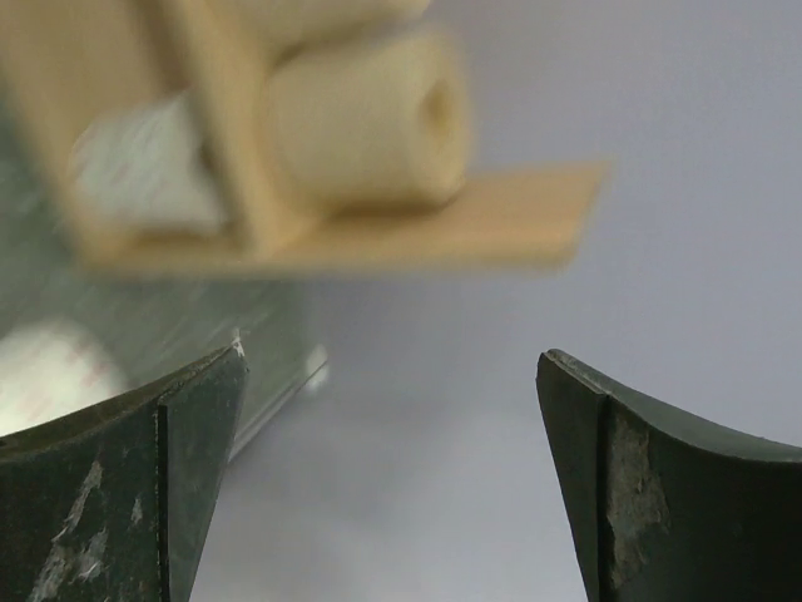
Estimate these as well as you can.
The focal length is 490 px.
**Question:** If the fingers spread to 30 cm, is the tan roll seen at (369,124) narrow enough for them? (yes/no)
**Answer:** Yes

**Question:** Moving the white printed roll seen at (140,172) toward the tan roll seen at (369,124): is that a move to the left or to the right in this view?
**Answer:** Right

